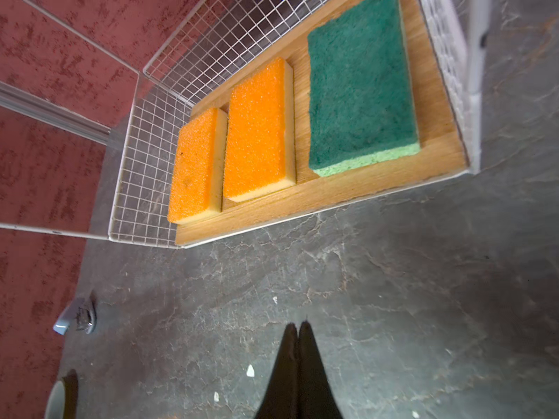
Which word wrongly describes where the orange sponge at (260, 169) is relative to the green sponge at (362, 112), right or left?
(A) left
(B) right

B

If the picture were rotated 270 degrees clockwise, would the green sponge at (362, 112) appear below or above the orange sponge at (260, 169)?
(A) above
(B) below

A

